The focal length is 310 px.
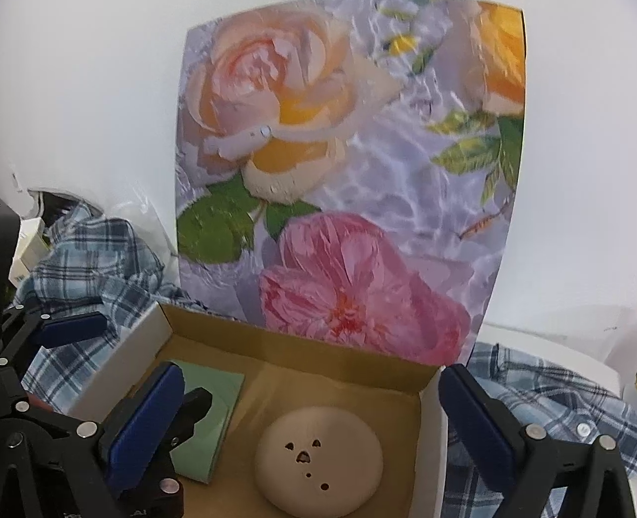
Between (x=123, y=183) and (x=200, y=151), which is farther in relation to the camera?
(x=123, y=183)

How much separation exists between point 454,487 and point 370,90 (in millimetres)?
280

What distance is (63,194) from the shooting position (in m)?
0.384

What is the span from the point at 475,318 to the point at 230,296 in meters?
0.221

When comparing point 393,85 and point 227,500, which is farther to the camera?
point 393,85

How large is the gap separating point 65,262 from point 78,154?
255 mm

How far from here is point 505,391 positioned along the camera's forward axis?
179 mm

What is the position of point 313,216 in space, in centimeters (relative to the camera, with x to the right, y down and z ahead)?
(-0.4, -3.2, 23.2)

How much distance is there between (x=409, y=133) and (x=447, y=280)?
10.5 centimetres

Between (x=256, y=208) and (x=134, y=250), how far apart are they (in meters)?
0.192

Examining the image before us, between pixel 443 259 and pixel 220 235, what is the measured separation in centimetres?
19.3

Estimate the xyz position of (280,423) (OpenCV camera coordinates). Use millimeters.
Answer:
(-25, 109, 181)

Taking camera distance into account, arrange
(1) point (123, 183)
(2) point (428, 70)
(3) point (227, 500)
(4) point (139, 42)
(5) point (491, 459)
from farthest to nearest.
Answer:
(1) point (123, 183), (4) point (139, 42), (2) point (428, 70), (3) point (227, 500), (5) point (491, 459)

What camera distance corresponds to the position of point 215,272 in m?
0.288

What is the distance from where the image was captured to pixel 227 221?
0.872 feet

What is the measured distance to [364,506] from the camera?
143mm

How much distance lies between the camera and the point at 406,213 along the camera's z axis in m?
0.203

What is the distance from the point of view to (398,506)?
0.140 metres

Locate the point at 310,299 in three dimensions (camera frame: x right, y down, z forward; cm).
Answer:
(-0.6, 3.3, 25.3)

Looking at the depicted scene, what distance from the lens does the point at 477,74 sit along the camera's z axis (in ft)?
0.508

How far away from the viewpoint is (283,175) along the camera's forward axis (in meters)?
0.232

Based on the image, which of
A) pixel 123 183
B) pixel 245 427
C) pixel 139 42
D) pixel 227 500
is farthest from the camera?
pixel 123 183
